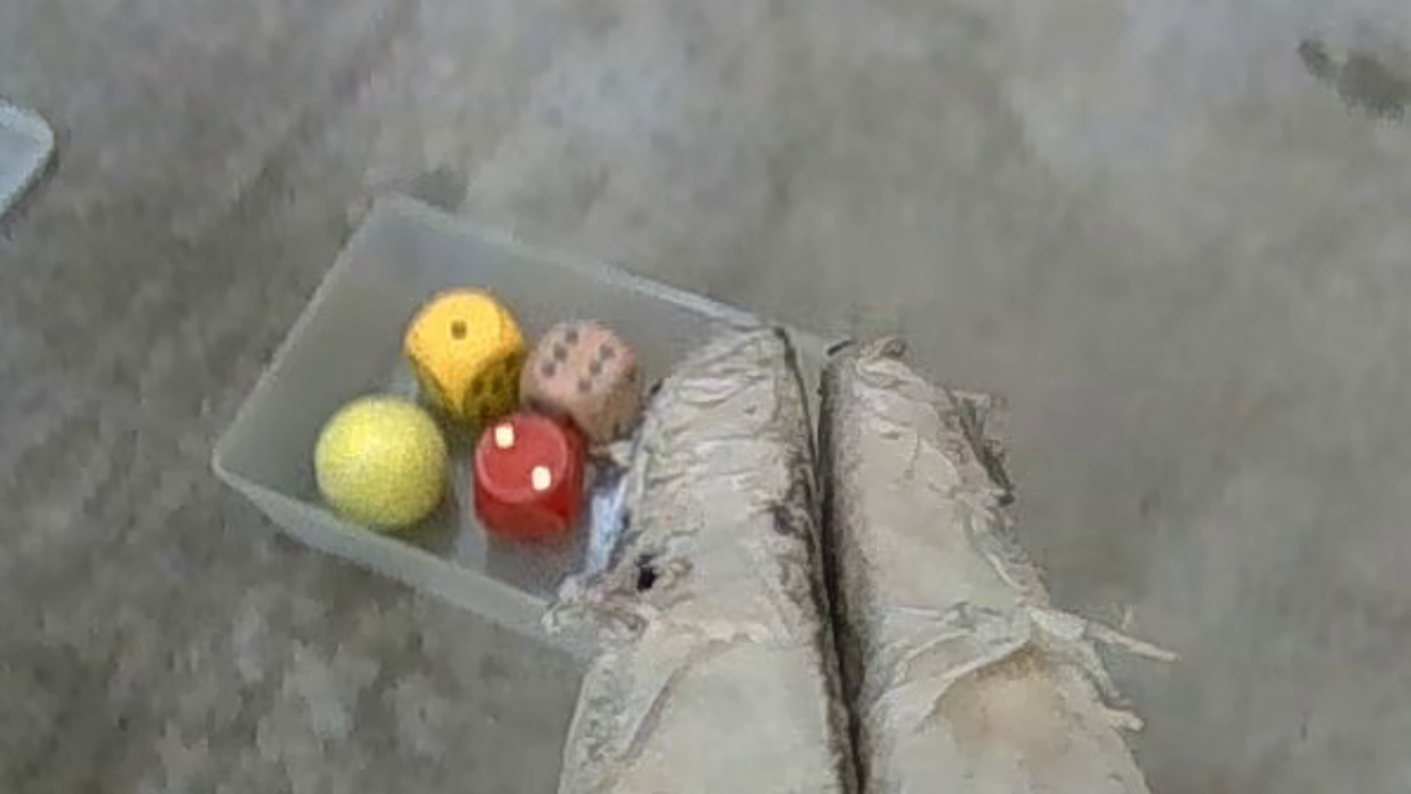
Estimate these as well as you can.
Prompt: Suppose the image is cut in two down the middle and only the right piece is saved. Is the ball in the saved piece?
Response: No

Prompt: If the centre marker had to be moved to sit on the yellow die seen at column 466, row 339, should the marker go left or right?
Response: Left

